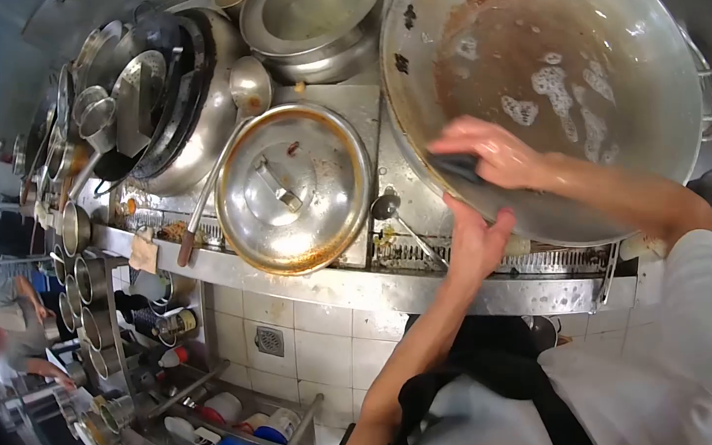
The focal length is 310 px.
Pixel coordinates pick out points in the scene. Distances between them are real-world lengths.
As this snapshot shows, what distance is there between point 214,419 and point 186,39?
1584mm

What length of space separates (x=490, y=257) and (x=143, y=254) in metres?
0.847

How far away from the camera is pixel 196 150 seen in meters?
0.668

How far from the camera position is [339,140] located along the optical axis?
0.606 meters

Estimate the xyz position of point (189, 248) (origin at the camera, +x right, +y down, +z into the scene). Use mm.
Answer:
(-411, 68, 664)

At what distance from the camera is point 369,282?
0.611m

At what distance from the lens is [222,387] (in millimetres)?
1326

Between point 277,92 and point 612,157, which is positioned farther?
point 277,92

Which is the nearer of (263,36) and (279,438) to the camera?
(263,36)

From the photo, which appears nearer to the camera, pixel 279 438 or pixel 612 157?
pixel 612 157

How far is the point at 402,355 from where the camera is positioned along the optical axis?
36.5 centimetres

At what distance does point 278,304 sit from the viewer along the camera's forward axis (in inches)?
58.97

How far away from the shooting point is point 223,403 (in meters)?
1.252

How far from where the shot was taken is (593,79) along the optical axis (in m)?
0.393

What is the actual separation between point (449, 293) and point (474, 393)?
4.99 inches

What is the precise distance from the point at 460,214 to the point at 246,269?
1.599 feet

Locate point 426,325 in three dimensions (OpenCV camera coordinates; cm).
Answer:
(8.6, 13.1, 36.3)

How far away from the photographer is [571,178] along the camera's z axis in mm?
304

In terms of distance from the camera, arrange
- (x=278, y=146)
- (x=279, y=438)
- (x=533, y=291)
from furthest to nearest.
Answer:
(x=279, y=438) > (x=278, y=146) > (x=533, y=291)

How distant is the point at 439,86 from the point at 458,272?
0.306 metres

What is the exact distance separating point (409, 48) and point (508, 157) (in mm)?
231

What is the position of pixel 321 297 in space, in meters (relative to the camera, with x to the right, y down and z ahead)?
(-0.076, 0.158, 0.628)

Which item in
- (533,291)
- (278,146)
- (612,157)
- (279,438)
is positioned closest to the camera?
(612,157)
